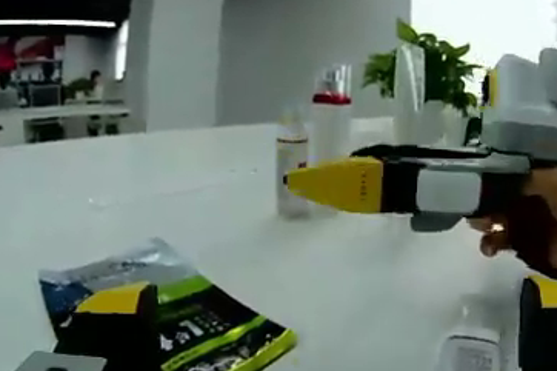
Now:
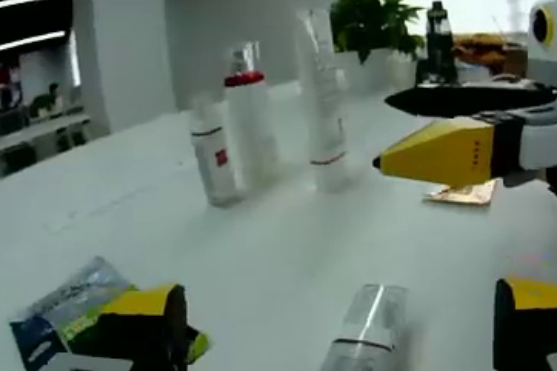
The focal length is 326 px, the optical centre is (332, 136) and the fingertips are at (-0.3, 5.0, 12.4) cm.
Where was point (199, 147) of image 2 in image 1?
[283, 153]
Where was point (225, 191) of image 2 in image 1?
[298, 204]
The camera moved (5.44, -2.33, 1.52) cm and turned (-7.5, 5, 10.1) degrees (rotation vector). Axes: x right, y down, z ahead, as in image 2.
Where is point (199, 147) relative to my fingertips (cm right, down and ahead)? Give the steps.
Match in image 1: (283, 153)
Lens distortion: too large to triangulate
Depth ≈ 30.4 cm
Right of the camera ≈ -13.3 cm
Down from the camera ≈ 1.1 cm
Offset = (right, down, depth) - fingertips = (-13.3, 1.1, 30.4) - (-0.3, 5.0, 12.4) = (-13.0, -3.9, 18.0) cm
Is that point where the fingertips would close? no
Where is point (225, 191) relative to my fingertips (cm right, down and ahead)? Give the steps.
Match in image 1: (298, 204)
Lens distortion: too large to triangulate
Depth ≈ 31.8 cm
Right of the camera ≈ -11.0 cm
Down from the camera ≈ 5.7 cm
Offset = (right, down, depth) - fingertips = (-11.0, 5.7, 31.8) - (-0.3, 5.0, 12.4) = (-10.7, 0.7, 19.4) cm
Is that point where the fingertips would close? no
